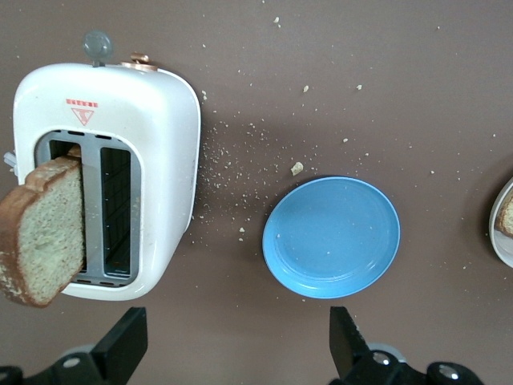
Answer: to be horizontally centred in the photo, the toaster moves right.
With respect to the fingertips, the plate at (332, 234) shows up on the right side of the frame.
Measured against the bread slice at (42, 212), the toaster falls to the right in the image.
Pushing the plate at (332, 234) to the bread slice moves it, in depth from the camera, closer
